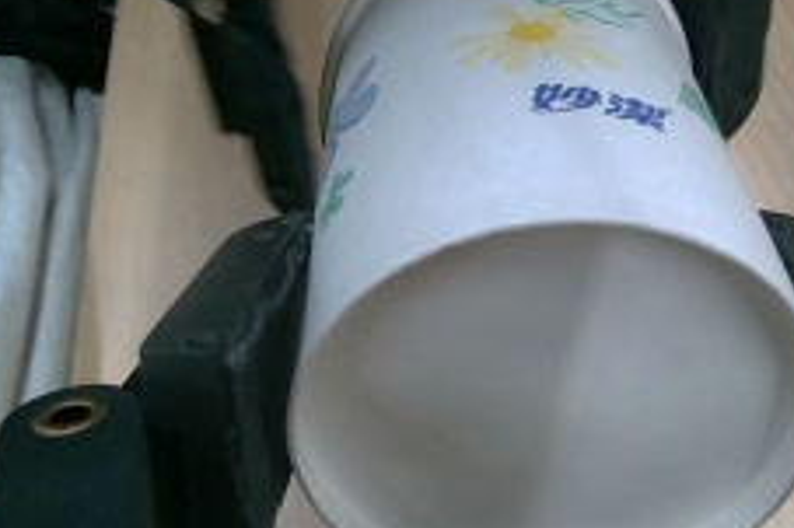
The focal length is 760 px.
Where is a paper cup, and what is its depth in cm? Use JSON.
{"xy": [557, 410], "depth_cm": 7.5}
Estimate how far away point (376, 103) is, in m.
0.090
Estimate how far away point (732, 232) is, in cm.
7.0
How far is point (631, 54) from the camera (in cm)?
8.5
